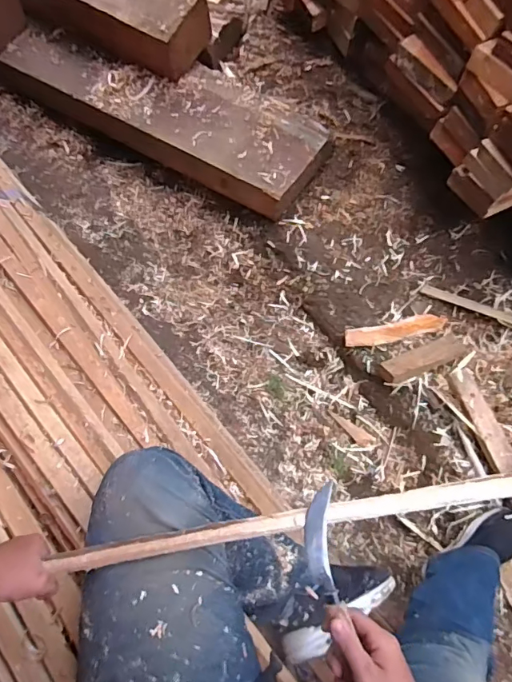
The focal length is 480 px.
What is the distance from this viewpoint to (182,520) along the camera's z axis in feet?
1.718

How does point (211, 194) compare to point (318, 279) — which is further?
point (211, 194)

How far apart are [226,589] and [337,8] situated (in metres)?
1.520

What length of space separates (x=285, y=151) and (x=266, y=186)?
0.365 feet

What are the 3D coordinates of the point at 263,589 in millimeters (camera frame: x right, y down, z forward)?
(10, 358, 653)

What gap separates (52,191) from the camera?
1.381 metres

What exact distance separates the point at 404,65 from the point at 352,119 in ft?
0.860

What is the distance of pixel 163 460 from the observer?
55.8cm

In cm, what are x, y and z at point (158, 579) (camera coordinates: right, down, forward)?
(-10.6, 26.0, 48.7)

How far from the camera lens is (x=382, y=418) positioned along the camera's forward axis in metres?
1.218

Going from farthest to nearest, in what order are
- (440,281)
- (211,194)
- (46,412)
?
(211,194) > (440,281) > (46,412)

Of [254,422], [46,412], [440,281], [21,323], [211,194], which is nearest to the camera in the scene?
[46,412]

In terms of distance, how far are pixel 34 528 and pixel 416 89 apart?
126.1cm

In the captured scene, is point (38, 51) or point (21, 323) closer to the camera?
point (21, 323)

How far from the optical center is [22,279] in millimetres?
911

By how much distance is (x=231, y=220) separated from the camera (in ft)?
4.814

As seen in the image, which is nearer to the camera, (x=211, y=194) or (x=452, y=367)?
(x=452, y=367)

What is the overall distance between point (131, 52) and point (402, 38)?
71.3cm

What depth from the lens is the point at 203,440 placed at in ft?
3.005

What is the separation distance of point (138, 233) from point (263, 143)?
0.437m

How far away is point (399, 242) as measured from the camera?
1.372 meters

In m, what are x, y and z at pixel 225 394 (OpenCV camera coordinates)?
(-0.082, 0.140, 1.194)

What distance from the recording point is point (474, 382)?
1.198 metres
